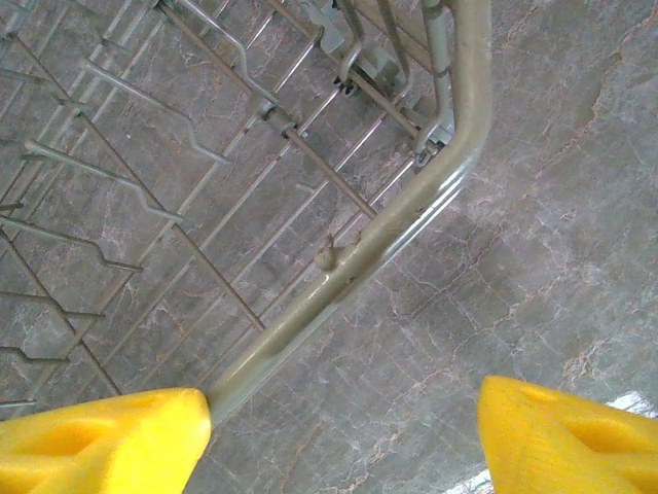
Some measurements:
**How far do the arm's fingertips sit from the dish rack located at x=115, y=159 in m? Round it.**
0.28

